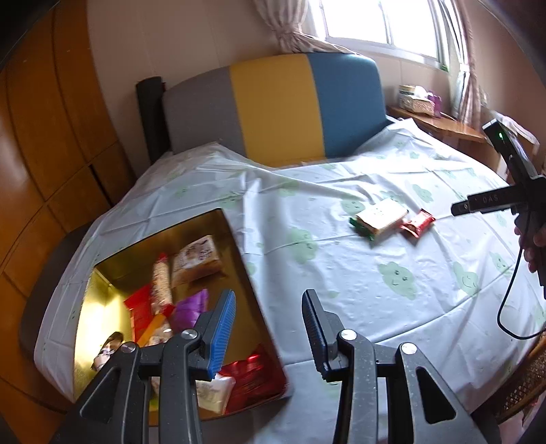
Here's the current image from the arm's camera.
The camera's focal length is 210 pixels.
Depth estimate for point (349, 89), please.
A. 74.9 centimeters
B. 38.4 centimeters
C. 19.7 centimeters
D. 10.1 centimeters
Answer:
A.
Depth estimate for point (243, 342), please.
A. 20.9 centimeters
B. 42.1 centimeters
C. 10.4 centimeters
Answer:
A.
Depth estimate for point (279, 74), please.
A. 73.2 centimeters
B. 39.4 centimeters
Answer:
A.
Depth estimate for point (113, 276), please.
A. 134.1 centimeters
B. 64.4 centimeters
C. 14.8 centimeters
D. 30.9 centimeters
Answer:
D.
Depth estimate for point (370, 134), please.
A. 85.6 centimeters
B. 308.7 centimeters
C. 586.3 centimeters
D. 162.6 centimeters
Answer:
A.
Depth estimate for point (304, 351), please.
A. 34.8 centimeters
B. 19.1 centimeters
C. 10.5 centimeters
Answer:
B.
